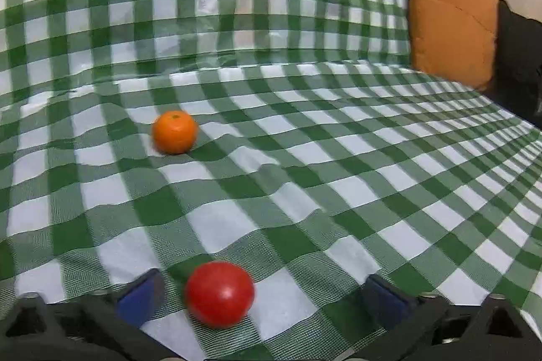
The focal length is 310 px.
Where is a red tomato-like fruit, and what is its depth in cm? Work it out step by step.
Position in the image: (220, 290)
Opposite edges: (188, 278), (249, 309)
Size in pixels = sqrt((249 - 188)^2 + (309 - 278)^2) = 68 px
Real size: about 2.9 cm
Depth = focal length * real size / size in pixels = 310 * 2.9 / 68 = 13.2 cm
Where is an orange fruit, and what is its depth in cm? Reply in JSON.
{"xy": [175, 129], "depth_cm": 23.5}
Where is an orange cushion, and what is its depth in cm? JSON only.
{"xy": [452, 5], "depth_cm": 54.3}
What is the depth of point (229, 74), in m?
0.367
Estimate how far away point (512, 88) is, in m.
0.613
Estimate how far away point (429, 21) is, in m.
0.550
